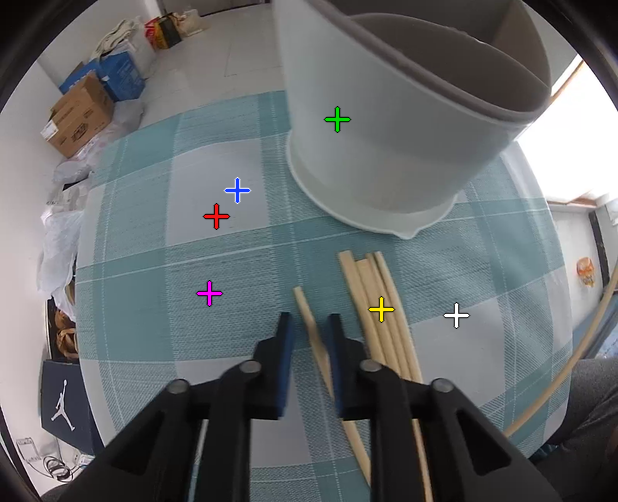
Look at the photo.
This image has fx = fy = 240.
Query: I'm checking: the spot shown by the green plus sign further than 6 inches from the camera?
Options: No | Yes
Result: No
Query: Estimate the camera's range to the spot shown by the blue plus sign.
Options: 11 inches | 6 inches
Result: 6 inches
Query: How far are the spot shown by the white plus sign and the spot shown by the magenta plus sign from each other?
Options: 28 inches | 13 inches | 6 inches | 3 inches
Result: 6 inches
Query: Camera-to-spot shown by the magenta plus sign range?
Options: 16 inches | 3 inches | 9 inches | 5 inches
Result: 5 inches
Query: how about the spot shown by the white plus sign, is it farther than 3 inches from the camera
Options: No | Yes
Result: Yes
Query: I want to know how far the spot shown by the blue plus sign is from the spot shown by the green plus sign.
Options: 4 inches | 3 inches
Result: 4 inches
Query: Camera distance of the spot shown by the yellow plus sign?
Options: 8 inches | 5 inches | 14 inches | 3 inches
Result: 5 inches
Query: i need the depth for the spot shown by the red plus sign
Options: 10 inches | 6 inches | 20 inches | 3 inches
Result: 6 inches
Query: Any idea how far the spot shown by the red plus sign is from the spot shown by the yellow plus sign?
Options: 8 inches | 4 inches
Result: 4 inches
